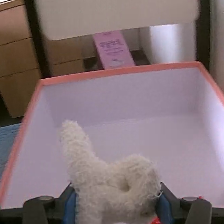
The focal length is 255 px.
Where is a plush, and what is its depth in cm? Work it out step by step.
Pixel: (111, 186)
Endpoints: (75, 189), (160, 183)
Apparent size = sqrt((160 - 75)**2 + (189 - 183)**2) = 85 px
Real size ~ 4.2 cm
Depth = focal length * real size / apparent size = 255 * 4.2 / 85 = 12.6 cm
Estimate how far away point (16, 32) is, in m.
0.917
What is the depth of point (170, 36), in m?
0.882
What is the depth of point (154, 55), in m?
1.203
